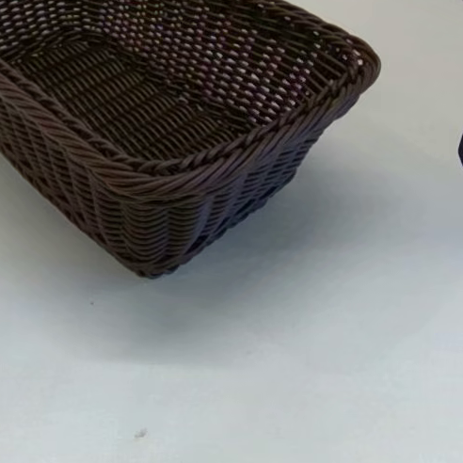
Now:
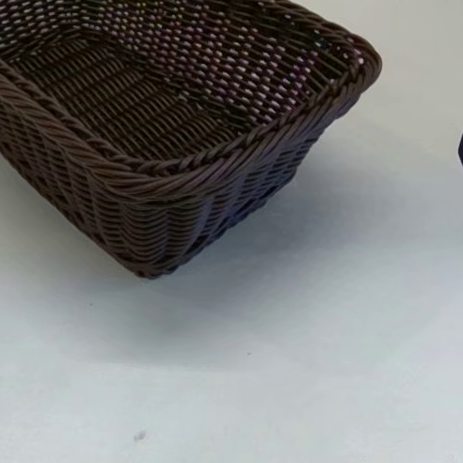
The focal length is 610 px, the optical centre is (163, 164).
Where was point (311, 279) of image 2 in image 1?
[311, 279]
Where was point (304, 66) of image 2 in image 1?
[303, 67]
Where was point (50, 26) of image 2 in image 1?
[51, 28]
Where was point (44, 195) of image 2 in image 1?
[45, 195]
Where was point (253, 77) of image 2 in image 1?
[253, 79]
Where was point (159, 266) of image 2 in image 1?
[160, 266]
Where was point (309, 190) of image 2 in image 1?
[308, 190]
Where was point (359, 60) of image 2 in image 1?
[358, 61]
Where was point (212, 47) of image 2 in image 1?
[212, 49]
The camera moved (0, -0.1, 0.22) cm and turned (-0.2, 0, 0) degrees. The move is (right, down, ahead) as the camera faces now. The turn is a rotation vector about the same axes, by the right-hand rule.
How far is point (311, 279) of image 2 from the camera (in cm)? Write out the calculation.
Same point in image 1: (311, 279)
Lens distortion: small
Without the rotation = (311, 279) rotated by (0.2, 0, 0) degrees = (311, 277)
Disparity in y = 277 − 279 = -2 px, too small to triangulate
Depth by eye ≈ 32.4 cm
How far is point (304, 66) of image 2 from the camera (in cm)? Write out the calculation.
Same point in image 1: (303, 67)
Lens distortion: small
Without the rotation = (303, 67) rotated by (0.2, 0, 0) degrees = (303, 65)
Disparity in x = 303 − 304 = -1 px, too small to triangulate
Depth by eye ≈ 36.7 cm
